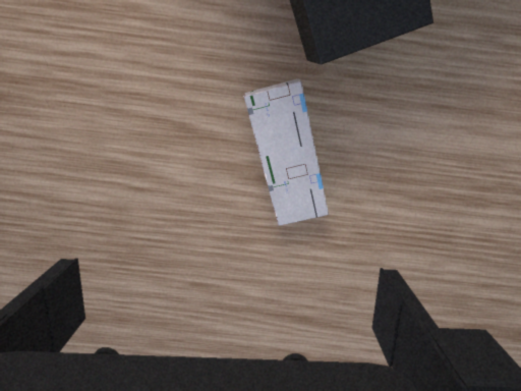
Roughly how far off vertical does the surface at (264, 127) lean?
90 deg
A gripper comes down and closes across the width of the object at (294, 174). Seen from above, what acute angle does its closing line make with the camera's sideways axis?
16 deg
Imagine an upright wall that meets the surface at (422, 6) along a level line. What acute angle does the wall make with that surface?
90 deg
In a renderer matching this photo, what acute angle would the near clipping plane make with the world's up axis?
68 deg
